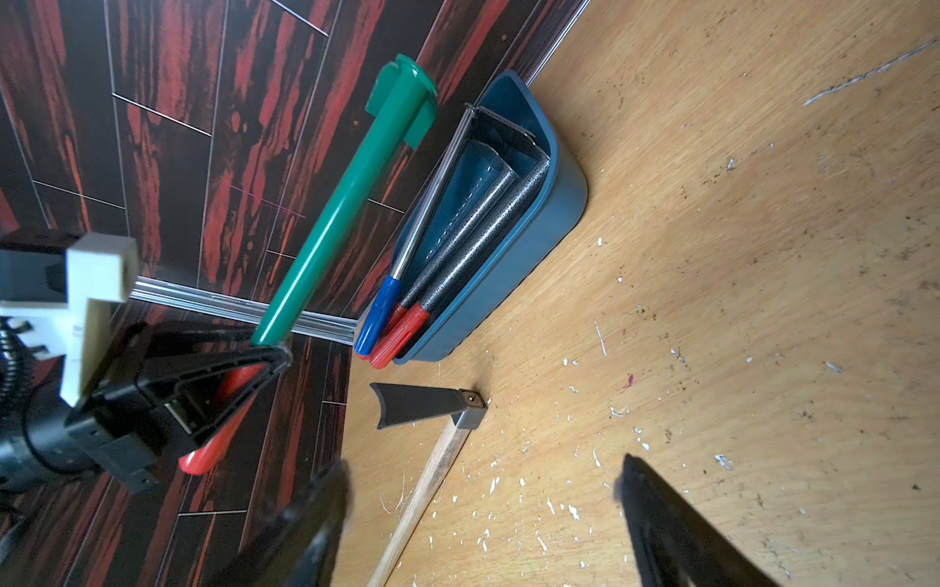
range to the handle located at (387, 298): 448 mm
required lateral move for the handle located at (387, 298): Left
